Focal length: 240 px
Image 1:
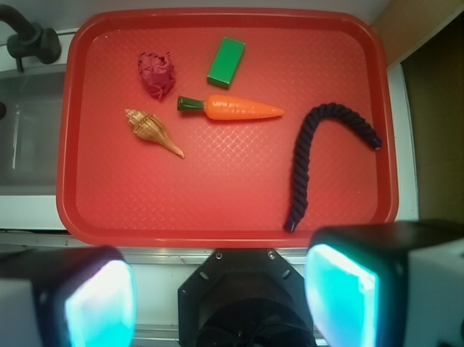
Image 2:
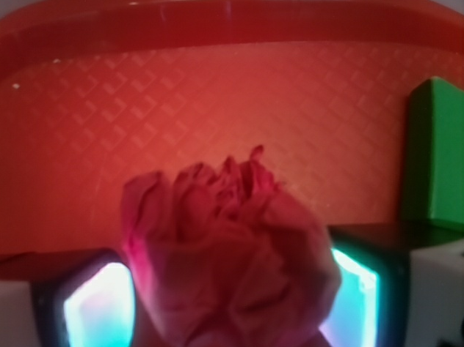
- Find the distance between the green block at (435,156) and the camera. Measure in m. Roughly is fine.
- I'd say 0.07 m.
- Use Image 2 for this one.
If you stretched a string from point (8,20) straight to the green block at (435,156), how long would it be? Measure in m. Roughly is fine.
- About 0.16 m, straight-line.
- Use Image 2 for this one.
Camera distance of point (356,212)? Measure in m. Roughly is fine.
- Point (356,212) sits about 0.08 m away.
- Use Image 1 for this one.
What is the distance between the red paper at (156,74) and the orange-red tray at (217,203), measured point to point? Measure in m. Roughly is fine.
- Around 0.16 m.
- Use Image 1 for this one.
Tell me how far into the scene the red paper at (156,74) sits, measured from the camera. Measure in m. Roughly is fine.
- Around 0.26 m.
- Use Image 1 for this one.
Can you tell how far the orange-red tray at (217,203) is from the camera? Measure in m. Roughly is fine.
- It's about 0.28 m away.
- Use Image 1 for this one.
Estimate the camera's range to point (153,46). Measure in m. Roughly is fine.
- Point (153,46) sits about 0.31 m away.
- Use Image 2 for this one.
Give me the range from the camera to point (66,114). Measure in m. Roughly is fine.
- Point (66,114) sits about 0.08 m away.
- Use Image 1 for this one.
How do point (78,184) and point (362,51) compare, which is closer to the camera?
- point (78,184)
